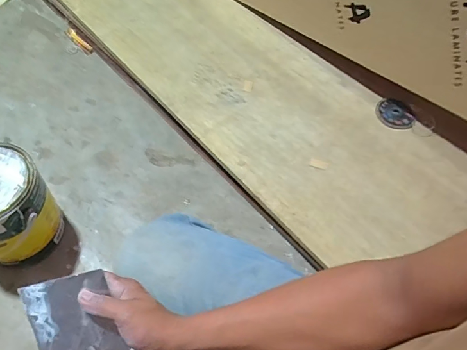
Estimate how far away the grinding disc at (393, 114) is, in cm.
96.2
